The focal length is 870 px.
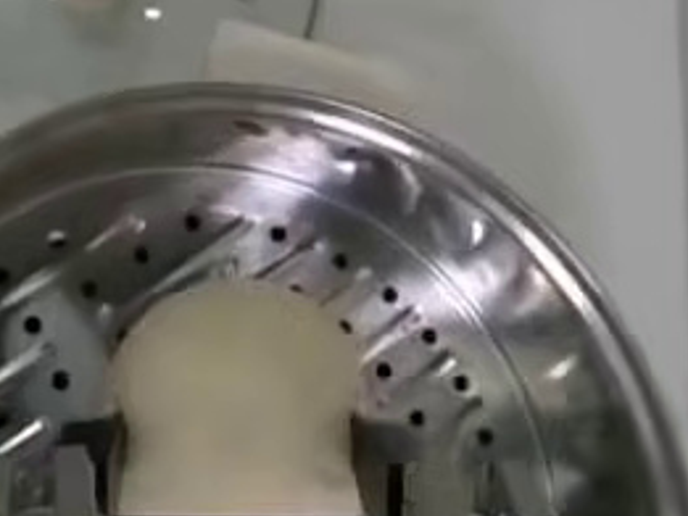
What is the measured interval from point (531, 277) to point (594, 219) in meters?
0.29

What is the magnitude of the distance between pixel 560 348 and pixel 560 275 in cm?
2.7

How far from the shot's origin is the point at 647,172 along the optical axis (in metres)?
0.59

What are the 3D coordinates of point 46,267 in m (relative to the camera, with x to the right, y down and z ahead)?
(-0.110, 0.004, 0.304)

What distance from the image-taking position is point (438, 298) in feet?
1.08

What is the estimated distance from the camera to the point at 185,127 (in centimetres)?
29.1

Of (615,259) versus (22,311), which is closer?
(22,311)

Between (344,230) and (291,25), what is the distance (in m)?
0.23

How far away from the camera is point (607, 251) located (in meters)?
0.57

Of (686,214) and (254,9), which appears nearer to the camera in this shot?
(254,9)

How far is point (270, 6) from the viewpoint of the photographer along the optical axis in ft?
1.71

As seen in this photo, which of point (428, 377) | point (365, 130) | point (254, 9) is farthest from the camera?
point (254, 9)

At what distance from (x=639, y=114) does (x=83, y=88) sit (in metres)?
0.36

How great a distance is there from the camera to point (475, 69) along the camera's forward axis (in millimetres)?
567

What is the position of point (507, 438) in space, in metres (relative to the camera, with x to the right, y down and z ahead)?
(0.057, 0.065, 0.328)

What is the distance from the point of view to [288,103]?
0.29 meters

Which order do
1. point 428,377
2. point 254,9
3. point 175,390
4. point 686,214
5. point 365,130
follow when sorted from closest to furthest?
1. point 175,390
2. point 365,130
3. point 428,377
4. point 254,9
5. point 686,214

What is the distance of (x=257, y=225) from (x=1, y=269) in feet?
0.32

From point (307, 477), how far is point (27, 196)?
0.461ft

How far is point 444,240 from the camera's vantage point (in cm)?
31.7

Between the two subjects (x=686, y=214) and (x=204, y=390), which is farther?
(x=686, y=214)

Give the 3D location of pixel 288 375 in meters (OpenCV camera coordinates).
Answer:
(-0.016, 0.032, 0.236)

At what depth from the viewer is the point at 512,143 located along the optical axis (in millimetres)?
565
